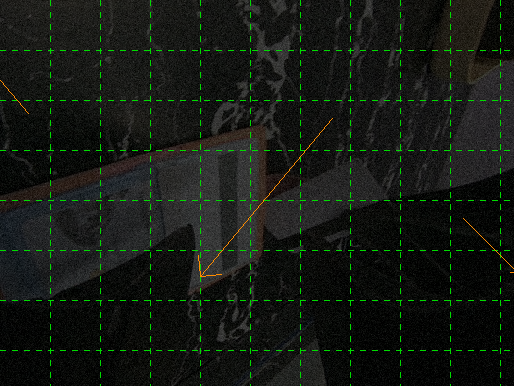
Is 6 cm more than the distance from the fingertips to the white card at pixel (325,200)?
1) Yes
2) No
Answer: 2)
